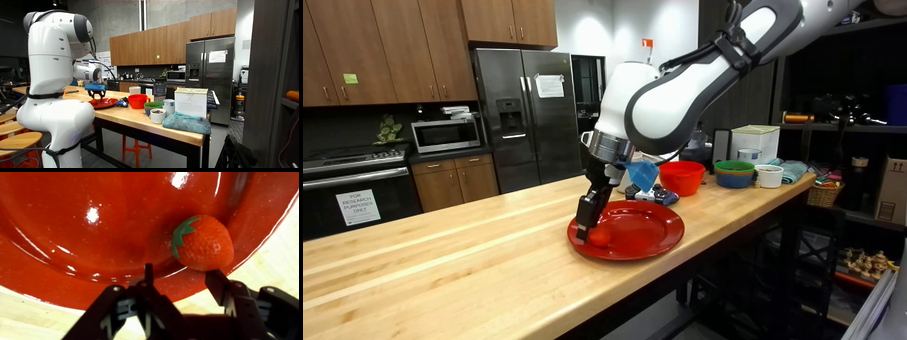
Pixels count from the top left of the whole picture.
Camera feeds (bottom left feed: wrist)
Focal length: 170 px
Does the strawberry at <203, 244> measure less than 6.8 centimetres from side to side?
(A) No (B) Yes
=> (B)
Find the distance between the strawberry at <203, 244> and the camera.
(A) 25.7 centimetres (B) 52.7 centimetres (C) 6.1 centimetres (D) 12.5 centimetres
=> (D)
